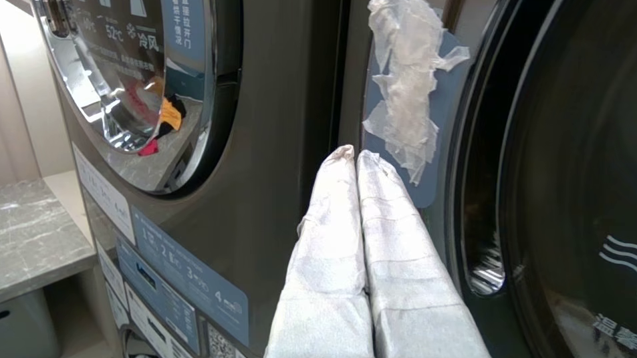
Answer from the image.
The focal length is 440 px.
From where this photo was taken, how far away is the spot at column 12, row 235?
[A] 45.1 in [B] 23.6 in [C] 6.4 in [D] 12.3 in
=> A
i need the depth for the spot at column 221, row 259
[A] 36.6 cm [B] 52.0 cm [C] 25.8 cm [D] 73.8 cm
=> B
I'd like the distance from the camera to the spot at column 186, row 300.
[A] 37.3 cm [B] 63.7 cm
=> B
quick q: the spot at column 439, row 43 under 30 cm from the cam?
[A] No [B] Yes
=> B
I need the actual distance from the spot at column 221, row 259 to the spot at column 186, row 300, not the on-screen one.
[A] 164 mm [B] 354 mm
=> A
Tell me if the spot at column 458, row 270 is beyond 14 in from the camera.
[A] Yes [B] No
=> B
